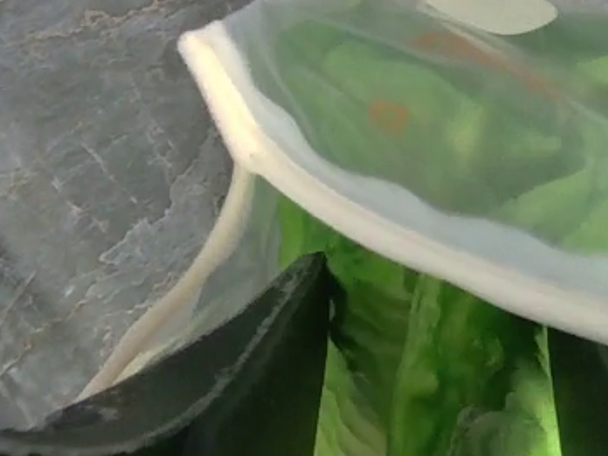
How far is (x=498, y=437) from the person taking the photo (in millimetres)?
141

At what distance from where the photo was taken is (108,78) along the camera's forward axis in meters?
0.263

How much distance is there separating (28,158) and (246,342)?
18.2cm

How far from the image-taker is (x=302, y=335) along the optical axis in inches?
4.94

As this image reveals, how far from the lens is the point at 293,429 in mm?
122

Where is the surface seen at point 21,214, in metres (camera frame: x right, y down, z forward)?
(-0.090, -0.005, 0.265)

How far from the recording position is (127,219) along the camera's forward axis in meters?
0.273

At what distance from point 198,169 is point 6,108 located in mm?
62

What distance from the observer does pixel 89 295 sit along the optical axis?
0.275m

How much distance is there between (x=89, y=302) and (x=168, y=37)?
0.094 meters

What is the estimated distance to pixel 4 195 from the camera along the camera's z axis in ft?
0.861

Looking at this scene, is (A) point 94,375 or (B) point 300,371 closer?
(B) point 300,371

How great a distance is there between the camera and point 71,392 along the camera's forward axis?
0.280m

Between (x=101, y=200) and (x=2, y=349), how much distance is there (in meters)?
0.058

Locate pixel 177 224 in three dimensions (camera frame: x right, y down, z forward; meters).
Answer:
(-0.043, -0.002, 0.277)
